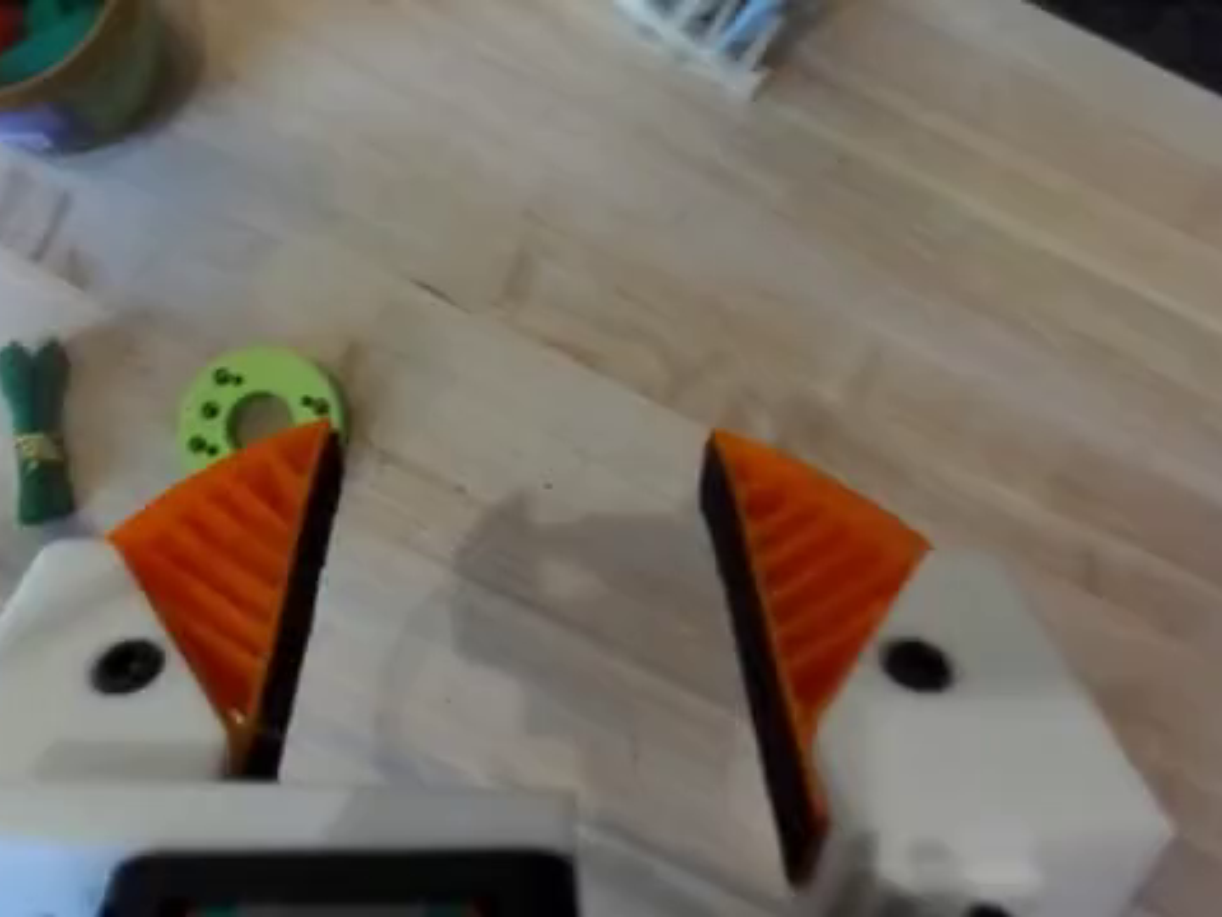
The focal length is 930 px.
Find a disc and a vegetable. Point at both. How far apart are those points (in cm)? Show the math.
Disc: at (258, 403), depth ≈ 52.2 cm
Vegetable: at (36, 421), depth ≈ 50.7 cm
Gap in the image plane ≈ 11.7 cm
Depth gap = 52.2 − 50.7 = 1.5 cm
Straight-line distance = √(gap in the image plane² + depth gap²) = √(11.7² + 1.5²) = 11.8 cm
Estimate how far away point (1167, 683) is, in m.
0.514
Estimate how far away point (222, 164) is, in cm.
54.2
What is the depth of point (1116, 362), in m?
0.533
